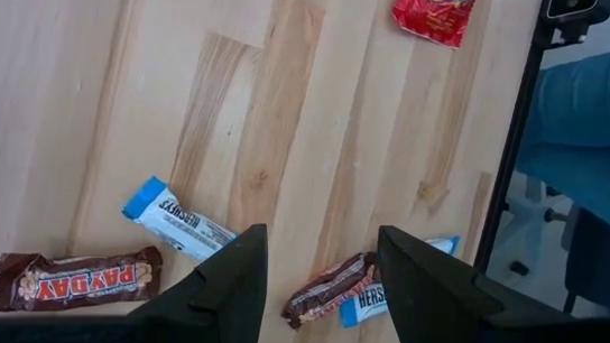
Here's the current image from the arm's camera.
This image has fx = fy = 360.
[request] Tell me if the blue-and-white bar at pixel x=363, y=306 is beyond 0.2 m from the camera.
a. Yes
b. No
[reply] a. Yes
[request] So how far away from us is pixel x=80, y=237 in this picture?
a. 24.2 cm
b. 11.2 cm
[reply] a. 24.2 cm
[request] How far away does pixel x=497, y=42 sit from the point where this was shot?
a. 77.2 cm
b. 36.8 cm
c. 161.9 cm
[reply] b. 36.8 cm
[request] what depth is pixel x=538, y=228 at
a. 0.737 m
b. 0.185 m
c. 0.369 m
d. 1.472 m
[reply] d. 1.472 m
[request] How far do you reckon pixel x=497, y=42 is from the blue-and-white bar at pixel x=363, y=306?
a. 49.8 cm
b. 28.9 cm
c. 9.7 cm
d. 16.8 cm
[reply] b. 28.9 cm
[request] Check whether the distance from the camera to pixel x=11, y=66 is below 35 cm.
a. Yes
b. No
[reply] a. Yes
